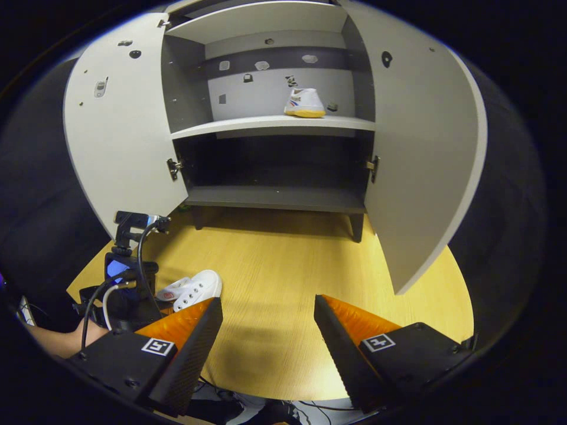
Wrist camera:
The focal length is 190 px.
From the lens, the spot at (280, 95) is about 51cm away.
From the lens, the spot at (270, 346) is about 25cm away.
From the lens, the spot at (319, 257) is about 44cm away.
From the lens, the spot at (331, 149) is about 62cm away.
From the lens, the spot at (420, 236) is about 18cm away.
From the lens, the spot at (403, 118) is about 19cm away.
